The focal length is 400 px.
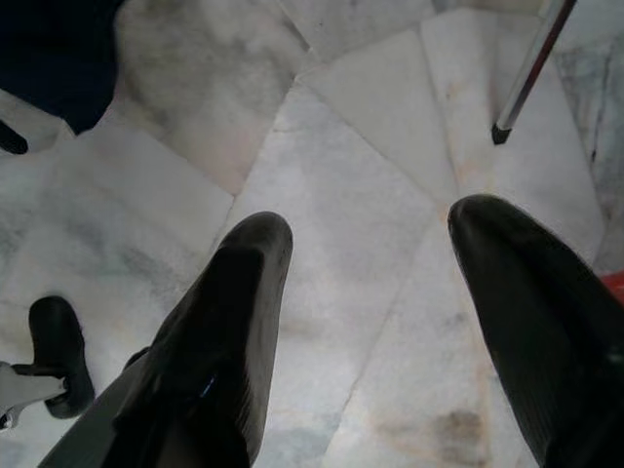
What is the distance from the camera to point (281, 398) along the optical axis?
64.5 cm

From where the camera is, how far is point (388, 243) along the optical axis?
66.5 cm

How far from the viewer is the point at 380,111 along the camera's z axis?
669 millimetres

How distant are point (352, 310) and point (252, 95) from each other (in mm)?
393

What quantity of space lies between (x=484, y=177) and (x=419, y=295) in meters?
0.23

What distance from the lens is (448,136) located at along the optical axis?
67.9cm

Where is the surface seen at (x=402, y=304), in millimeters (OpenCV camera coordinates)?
(153, 126, 666)

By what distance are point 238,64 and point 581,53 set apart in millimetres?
612

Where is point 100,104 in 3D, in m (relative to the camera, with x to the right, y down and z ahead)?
(-0.332, -0.198, 0.620)

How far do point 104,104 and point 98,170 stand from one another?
10.4cm

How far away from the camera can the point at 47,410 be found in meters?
0.61

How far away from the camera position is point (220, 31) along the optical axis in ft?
2.13

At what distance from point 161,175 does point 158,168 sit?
0.01 meters

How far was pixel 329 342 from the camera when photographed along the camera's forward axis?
0.65m

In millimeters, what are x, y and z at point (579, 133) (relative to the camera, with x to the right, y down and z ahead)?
(482, -174, 704)

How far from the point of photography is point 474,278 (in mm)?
88

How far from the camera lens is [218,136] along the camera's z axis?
0.64 m

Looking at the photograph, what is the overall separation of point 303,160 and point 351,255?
177mm
